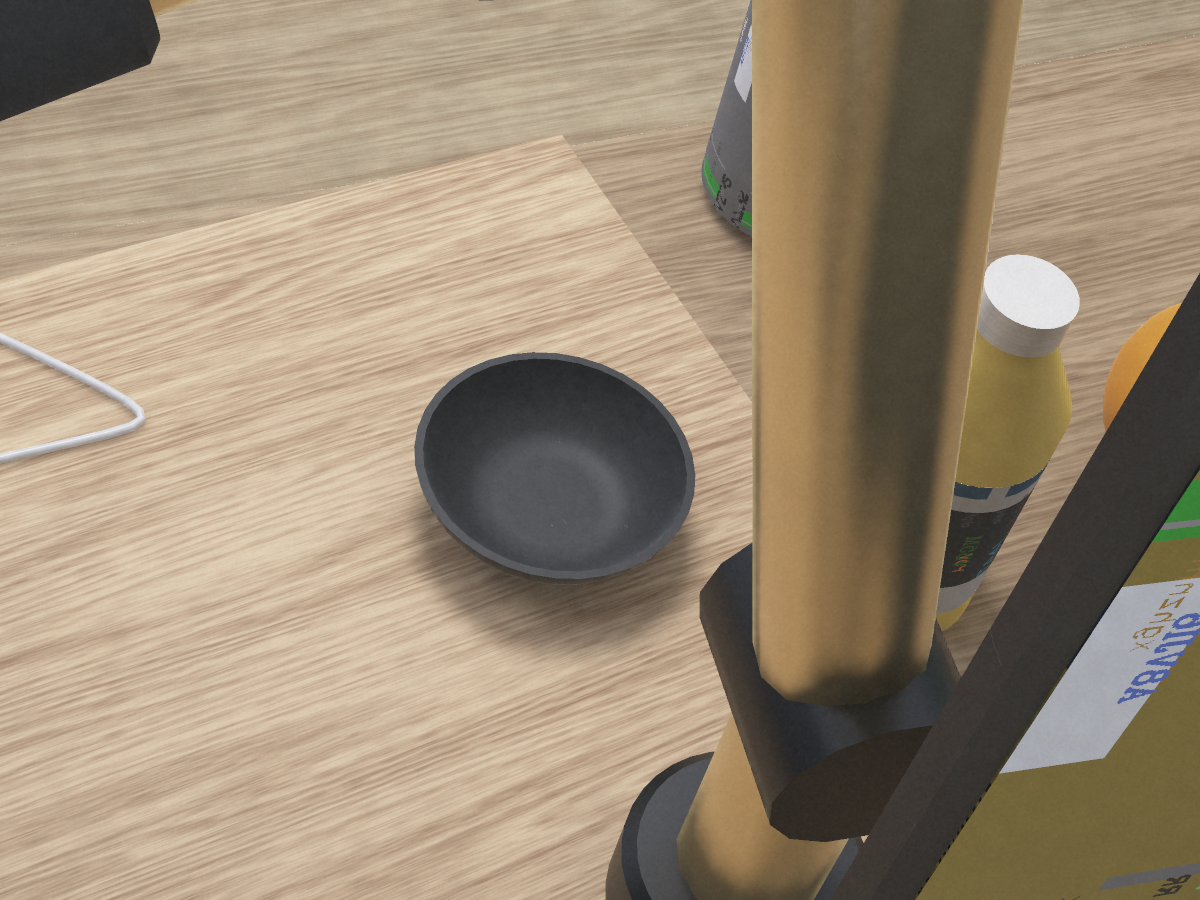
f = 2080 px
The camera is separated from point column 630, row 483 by 735 mm.
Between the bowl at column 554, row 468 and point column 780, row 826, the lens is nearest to point column 780, row 826.
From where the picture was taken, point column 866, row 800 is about 529 mm away.
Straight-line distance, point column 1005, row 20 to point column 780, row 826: 257 mm.
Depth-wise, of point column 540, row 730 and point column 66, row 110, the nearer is point column 540, row 730.
